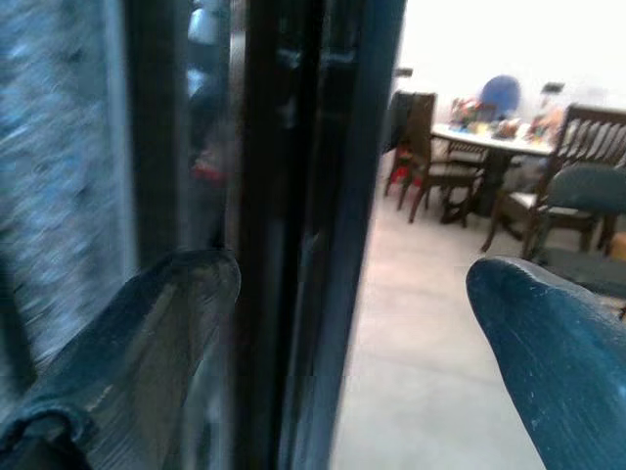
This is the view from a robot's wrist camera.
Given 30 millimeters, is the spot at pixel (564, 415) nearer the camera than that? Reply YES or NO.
NO
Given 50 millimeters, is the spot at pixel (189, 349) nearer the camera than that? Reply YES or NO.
NO
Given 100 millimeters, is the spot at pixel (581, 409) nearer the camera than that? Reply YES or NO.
YES
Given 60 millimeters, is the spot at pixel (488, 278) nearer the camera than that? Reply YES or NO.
NO
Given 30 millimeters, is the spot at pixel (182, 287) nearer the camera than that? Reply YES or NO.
NO
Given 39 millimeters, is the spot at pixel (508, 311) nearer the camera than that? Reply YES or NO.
NO
